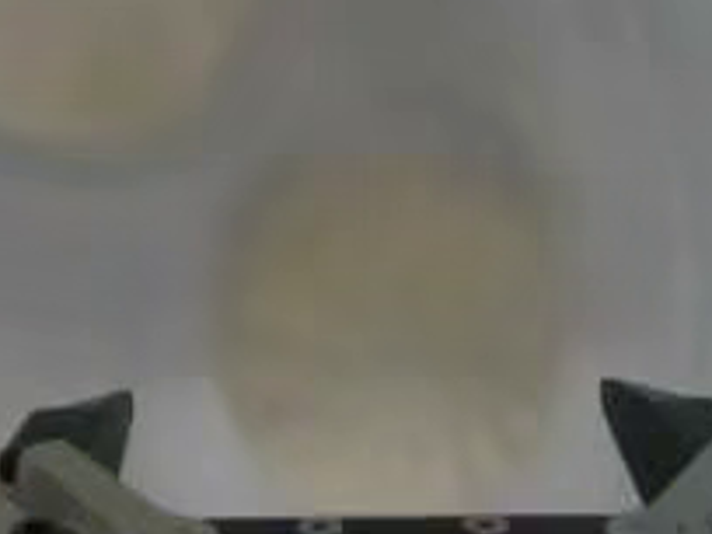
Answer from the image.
| the spot at pixel x=144, y=134 z-depth (cm) | 24.7 |
| the bun seen at x=385, y=301 range from camera (cm) | 26.4 |
